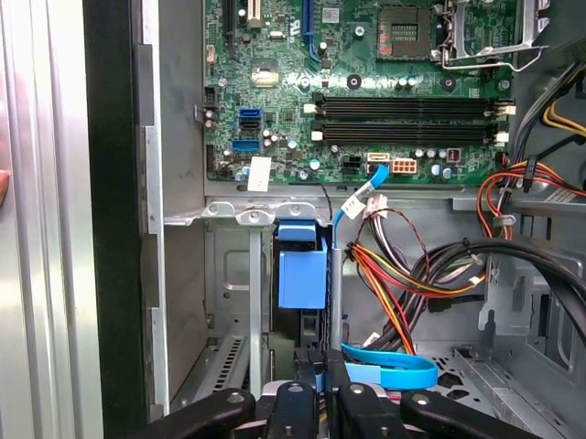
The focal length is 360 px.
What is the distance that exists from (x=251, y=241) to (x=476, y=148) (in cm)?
21.8

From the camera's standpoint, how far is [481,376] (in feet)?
0.857

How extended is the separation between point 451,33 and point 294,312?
0.806 feet

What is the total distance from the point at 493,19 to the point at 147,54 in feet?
0.874

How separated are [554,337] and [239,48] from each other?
34.6 centimetres

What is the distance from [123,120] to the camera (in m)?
0.140

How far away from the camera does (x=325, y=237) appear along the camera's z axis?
0.557 feet

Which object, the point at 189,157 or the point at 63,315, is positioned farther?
the point at 63,315

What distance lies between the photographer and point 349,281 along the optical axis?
0.316m

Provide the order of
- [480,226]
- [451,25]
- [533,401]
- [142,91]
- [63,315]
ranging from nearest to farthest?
[142,91]
[533,401]
[451,25]
[480,226]
[63,315]

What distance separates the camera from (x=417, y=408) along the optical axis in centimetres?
10.2

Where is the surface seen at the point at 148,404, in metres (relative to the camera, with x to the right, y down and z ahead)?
(-0.062, 0.078, 0.155)

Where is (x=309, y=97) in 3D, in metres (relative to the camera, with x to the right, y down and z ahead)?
(0.013, -0.100, 0.286)

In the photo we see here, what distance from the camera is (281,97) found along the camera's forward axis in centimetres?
28.7

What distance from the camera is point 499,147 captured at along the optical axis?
11.29 inches

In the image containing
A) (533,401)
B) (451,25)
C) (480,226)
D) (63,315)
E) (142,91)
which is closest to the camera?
(142,91)

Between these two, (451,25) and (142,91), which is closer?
(142,91)

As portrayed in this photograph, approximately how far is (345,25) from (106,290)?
25.5cm

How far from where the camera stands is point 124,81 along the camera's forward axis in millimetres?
138

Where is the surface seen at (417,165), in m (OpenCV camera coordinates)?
(0.099, -0.047, 0.288)

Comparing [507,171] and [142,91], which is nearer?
[142,91]

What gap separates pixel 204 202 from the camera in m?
0.308

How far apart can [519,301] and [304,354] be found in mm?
185
